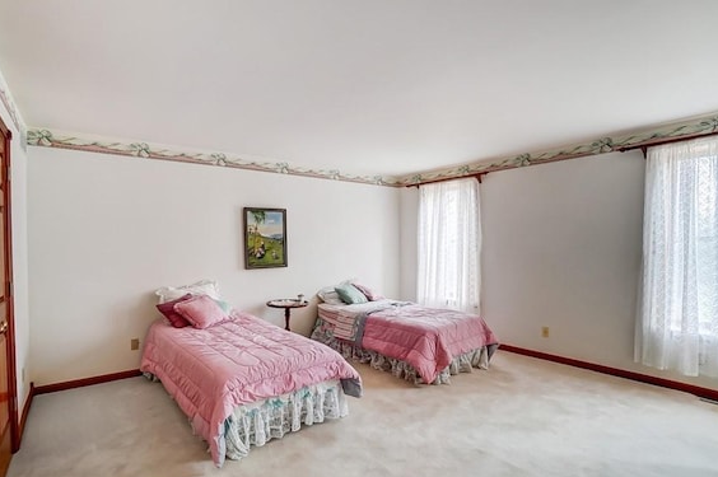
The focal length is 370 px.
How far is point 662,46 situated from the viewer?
218cm

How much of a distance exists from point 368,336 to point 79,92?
131 inches

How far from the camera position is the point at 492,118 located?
11.0ft

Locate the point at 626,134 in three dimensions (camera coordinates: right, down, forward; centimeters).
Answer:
(270, -105, 387)

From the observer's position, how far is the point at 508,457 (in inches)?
93.5

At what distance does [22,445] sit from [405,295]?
4870 millimetres

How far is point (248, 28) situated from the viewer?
1887 millimetres

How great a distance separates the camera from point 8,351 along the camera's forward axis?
220 cm

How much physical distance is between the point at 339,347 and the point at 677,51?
3935 mm

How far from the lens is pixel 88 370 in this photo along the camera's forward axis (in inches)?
135

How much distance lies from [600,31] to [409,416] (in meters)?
2.79

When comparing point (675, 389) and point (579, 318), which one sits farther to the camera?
point (579, 318)

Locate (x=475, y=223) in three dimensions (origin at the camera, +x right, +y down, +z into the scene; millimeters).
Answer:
(1565, -200, 5067)

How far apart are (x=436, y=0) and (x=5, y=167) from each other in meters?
2.77

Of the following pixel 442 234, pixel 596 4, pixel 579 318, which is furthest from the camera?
pixel 442 234

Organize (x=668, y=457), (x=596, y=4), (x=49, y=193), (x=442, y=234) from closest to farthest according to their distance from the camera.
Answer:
1. (x=596, y=4)
2. (x=668, y=457)
3. (x=49, y=193)
4. (x=442, y=234)

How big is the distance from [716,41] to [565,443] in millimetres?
2586

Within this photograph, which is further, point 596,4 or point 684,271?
point 684,271

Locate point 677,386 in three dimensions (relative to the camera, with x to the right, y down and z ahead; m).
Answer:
(2.96, 1.38, 3.51)

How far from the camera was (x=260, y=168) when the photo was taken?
4.61 m

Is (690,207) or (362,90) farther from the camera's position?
(690,207)

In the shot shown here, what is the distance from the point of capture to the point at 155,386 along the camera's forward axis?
343 cm

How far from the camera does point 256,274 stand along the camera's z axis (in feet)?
14.9
